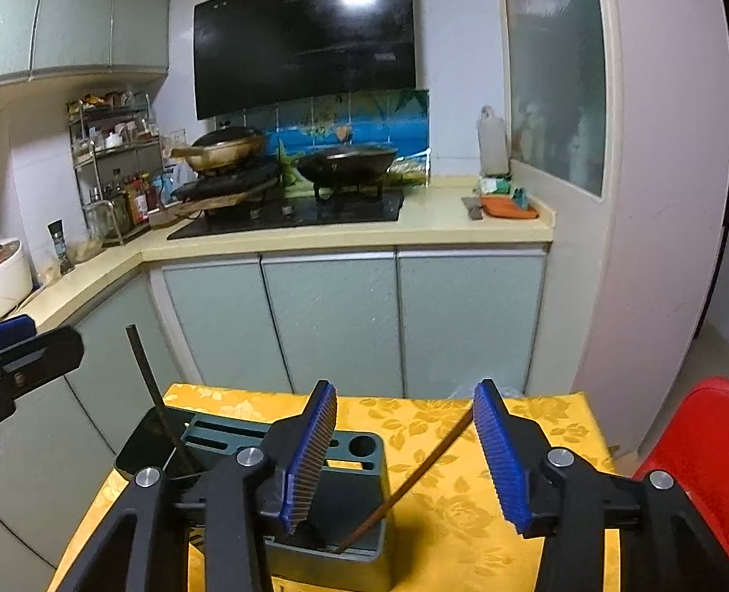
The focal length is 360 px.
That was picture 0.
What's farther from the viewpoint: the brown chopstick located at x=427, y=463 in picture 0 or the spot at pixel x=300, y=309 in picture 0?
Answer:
The spot at pixel x=300, y=309 in picture 0
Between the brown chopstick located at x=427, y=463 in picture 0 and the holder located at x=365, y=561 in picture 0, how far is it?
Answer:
3.3 inches
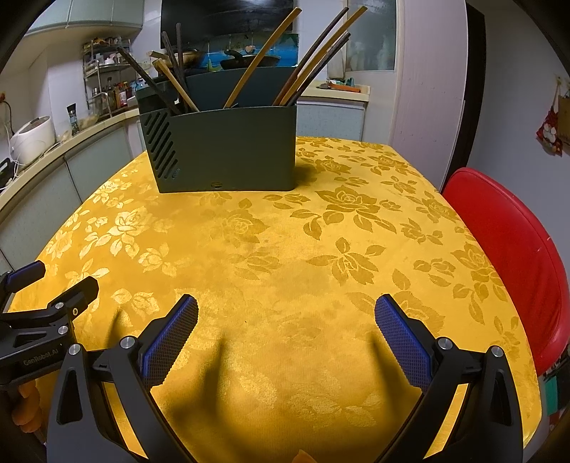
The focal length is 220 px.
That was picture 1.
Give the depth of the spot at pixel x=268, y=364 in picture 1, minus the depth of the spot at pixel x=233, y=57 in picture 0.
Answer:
-35.9 inches
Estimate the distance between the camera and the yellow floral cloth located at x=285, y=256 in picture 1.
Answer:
7.9 inches
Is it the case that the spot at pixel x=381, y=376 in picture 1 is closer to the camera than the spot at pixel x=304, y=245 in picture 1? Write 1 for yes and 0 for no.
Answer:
1
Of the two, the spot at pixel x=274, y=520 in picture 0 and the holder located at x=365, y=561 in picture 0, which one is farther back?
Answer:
The holder located at x=365, y=561 in picture 0
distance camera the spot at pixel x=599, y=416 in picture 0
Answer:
27.1 inches
